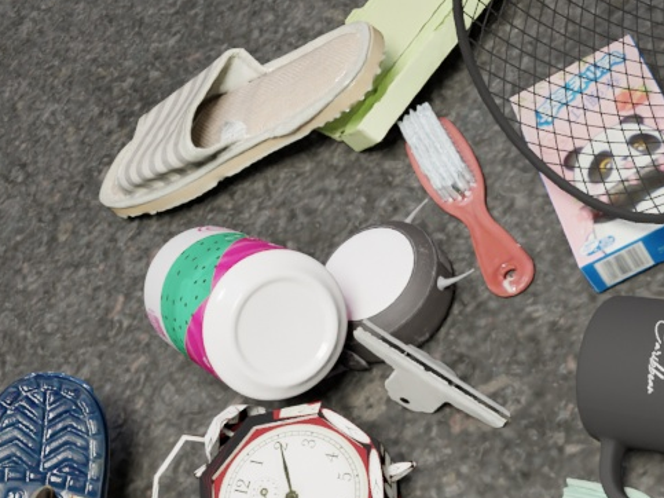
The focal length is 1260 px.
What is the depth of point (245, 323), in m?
0.745
